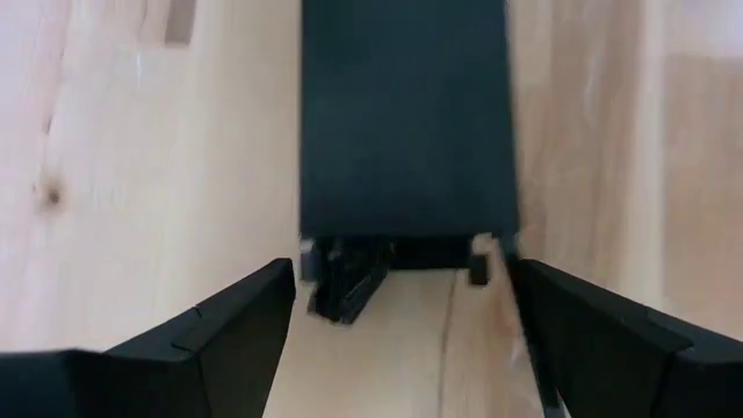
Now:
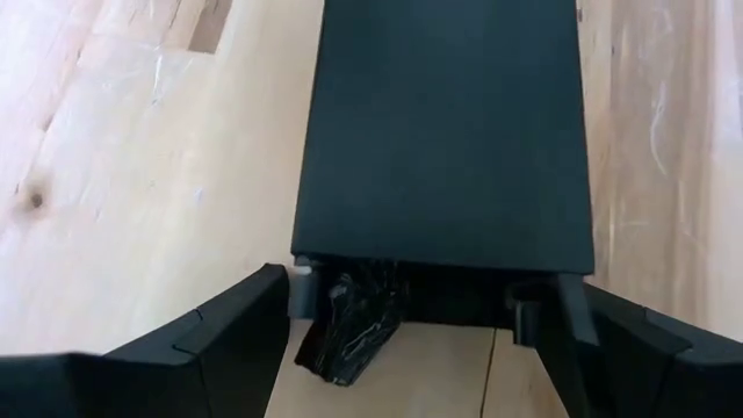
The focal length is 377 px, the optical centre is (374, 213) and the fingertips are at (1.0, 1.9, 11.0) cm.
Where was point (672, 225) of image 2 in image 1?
[599, 174]
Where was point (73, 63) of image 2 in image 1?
[58, 61]
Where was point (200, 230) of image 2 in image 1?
[204, 210]
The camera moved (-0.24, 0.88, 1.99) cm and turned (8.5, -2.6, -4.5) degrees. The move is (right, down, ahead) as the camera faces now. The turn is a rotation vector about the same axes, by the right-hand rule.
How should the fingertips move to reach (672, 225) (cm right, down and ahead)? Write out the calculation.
In image 1: (599, 174)
Lens distortion: small
With the camera's turn undone = (599, 174) rotated by (-8.5, 2.6, 4.5) degrees = (623, 249)
Parallax in x = 623 - 672 = -49 px
Pixels from centre = 623 - 374 = 249 px
Depth = (focal length * move right - pixels from centre * move ahead) / parallax = (377 * (-0.24) - 249 * 1.99) / (-49) = (-90.48 - 495.51) / (-49) = -585.99 / (-49) = 12.0 cm
Right of the camera = (x - centre x) * depth / focal length = (672 - 374) * 12.0 / 377 = 9.5 cm
Down from the camera = (y - centre y) * depth / focal length = (225 - 213) * 12.0 / 377 = 0.4 cm
Offset = (right, down, depth) - fingertips = (9.5, 0.4, 12.0) - (1.0, 1.9, 11.0) = (8.5, -1.5, 1.0) cm
Between the fingers? no
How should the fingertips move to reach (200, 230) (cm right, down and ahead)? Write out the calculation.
In image 1: (204, 210)
Lens distortion: small
With the camera's turn undone = (204, 210) rotated by (-8.5, 2.6, 4.5) degrees = (222, 253)
Parallax in y = 253 - 230 = 23 px
Pixels from centre = 253 - 213 = 40 px
Depth = (focal length * move down - pixels from centre * move ahead) / parallax = (377 * 0.88 - 40 * 1.99) / 23 = (331.76 - 79.6) / 23 = 252.16 / 23 = 11.0 cm
Right of the camera = (x - centre x) * depth / focal length = (200 - 374) * 11.0 / 377 = -5.1 cm
Down from the camera = (y - centre y) * depth / focal length = (230 - 213) * 11.0 / 377 = 0.5 cm
Offset = (right, down, depth) - fingertips = (-5.1, 0.5, 11.0) - (1.0, 1.9, 11.0) = (-6.1, -1.4, 0.0) cm
Between the fingers? no
